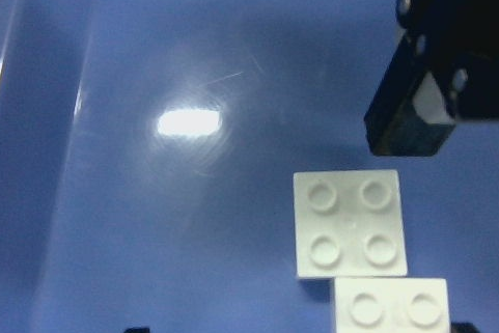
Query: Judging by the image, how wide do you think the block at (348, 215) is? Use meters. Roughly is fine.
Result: 0.03 m
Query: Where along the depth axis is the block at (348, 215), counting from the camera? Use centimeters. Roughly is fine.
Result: 15 cm
